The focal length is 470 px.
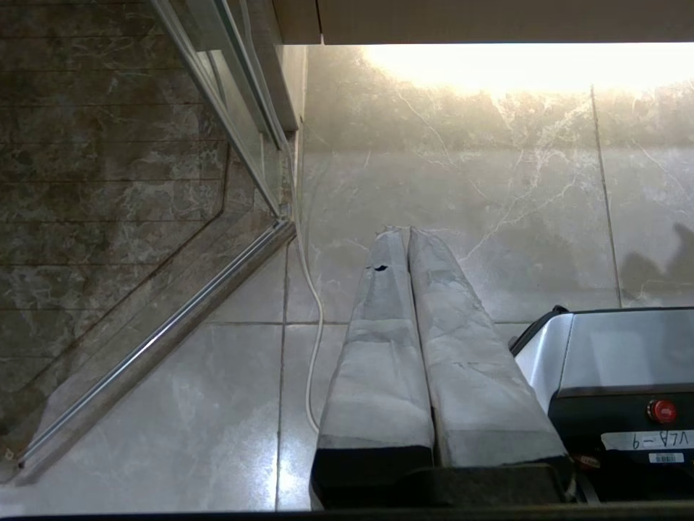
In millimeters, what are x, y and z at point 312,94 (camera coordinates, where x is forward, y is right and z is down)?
(937, -68, -327)

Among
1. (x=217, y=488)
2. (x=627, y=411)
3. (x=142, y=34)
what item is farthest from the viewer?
(x=142, y=34)

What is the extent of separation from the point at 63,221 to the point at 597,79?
1046mm

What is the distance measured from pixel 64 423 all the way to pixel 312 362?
1.306 feet

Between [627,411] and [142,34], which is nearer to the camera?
[627,411]

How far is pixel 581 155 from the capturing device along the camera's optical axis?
2.866ft

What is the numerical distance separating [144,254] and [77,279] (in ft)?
0.397

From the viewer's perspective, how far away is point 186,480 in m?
0.755

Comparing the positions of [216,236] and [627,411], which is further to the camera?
[216,236]

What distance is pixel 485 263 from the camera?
0.828 m

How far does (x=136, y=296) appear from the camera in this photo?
0.816 m

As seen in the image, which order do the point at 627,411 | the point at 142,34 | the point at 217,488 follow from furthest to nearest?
the point at 142,34 → the point at 217,488 → the point at 627,411

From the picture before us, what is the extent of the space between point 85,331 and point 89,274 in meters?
0.098

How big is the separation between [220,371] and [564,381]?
53.8cm

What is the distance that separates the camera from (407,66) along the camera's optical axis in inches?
37.13

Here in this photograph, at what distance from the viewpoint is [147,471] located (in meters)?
0.761

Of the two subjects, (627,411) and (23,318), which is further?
(23,318)

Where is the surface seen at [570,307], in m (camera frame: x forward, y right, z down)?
(0.805, 0.392, 0.082)

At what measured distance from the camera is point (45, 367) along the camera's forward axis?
2.612 ft

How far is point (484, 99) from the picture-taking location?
3.001ft

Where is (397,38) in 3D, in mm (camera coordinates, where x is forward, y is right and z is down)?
(660, 71, -310)

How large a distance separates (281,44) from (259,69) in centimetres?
6.5

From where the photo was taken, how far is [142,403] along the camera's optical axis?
31.10 inches
